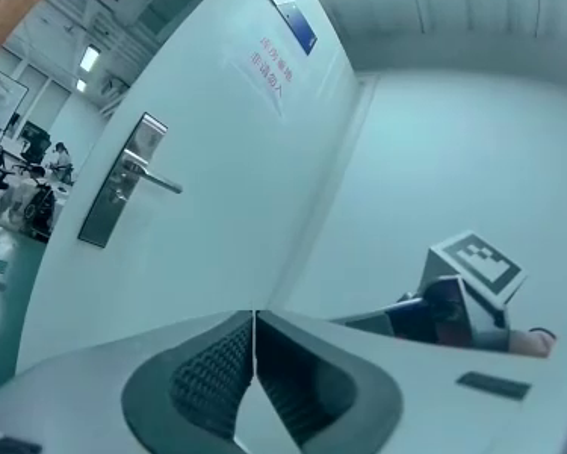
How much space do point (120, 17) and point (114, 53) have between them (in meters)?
1.28

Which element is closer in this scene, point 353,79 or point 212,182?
point 212,182

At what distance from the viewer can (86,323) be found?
0.45 m

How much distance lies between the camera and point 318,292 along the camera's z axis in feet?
3.27

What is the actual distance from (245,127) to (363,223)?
2.116 ft

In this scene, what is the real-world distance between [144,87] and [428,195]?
1.07m

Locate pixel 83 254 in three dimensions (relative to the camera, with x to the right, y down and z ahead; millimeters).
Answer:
(-452, 79, 411)

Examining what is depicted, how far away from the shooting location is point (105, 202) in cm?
41.6

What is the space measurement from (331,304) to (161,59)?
103.0 centimetres

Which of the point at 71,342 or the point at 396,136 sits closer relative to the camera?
the point at 71,342

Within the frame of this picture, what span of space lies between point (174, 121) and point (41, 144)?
4617 mm

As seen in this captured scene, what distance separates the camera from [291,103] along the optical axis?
0.77m

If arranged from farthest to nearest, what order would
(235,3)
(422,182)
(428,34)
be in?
(428,34), (422,182), (235,3)

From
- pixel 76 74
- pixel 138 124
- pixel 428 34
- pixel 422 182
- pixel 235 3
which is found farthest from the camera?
pixel 76 74

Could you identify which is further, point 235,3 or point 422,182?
point 422,182

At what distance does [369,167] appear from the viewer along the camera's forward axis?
1044mm

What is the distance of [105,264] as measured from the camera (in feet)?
1.50

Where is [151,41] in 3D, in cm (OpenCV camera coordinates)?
(-144.4, -207.9, 179.7)

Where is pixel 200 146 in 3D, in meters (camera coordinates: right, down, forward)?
(-0.221, -0.216, 0.558)

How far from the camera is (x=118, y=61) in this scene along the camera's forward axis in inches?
97.46

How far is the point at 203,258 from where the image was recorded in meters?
0.69

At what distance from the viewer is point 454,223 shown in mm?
823

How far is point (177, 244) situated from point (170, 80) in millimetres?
437
